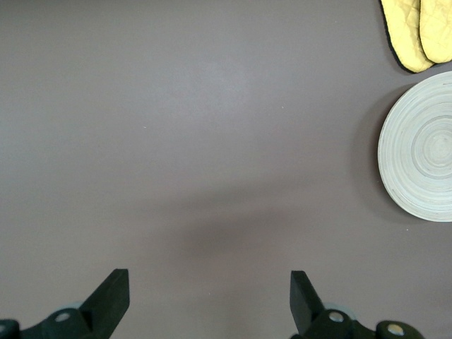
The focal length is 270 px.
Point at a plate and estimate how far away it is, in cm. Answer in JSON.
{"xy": [414, 144], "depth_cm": 55.1}
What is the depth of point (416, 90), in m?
0.522
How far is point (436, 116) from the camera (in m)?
0.545
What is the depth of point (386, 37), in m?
0.533
